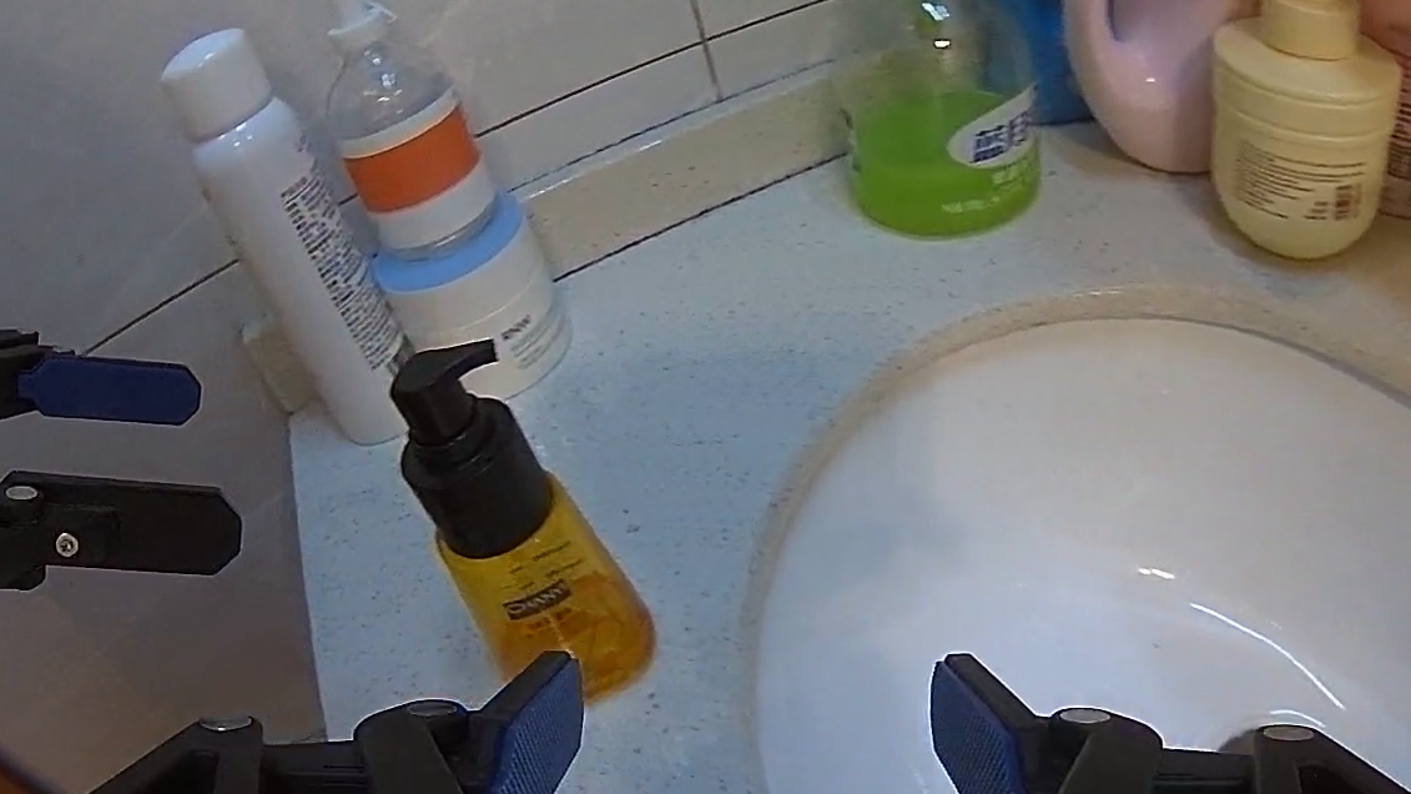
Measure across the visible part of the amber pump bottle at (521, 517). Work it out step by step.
True span ≈ 3.6 cm
Edge pixels: (443, 563), (565, 492)
Apparent span = sqrt((565 - 443)^2 + (563 - 492)^2) = 141 px
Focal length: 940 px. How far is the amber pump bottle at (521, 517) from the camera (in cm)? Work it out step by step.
Depth = focal length * true span / apparent span = 940 * 3.6 / 141 = 24.0 cm
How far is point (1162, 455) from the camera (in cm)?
37.0
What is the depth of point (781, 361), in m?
0.350
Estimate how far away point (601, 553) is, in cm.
24.4
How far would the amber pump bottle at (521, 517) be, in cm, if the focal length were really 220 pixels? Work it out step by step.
Depth = focal length * true span / apparent span = 220 * 3.6 / 141 = 5.6 cm
